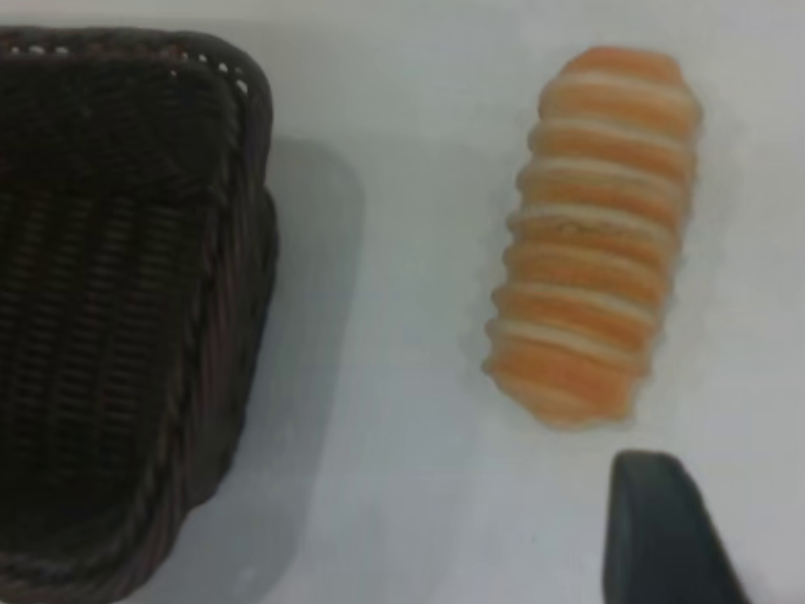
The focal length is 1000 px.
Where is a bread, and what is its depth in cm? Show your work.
Location: (606, 182)
Opposite edges: (549, 421), (636, 50)
Span in the image = √((636 - 549)² + (421 - 50)²) = 381 px
Actual span ≈ 14.7 cm
Depth = focal length · actual span / span in the image = 1000 · 14.7 / 381 = 38.6 cm
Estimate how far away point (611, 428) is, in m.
0.373
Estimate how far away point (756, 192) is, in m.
0.389
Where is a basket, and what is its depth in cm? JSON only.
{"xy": [78, 231], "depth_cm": 44.5}
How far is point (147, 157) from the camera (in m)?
0.414
